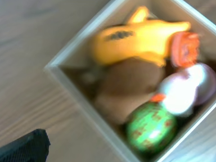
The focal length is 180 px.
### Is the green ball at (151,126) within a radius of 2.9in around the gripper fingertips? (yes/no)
no

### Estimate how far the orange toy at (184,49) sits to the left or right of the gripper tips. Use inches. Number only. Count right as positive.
3.0

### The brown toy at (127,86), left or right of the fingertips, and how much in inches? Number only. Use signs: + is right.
-0.2

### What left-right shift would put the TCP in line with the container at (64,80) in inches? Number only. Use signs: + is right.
-3.5

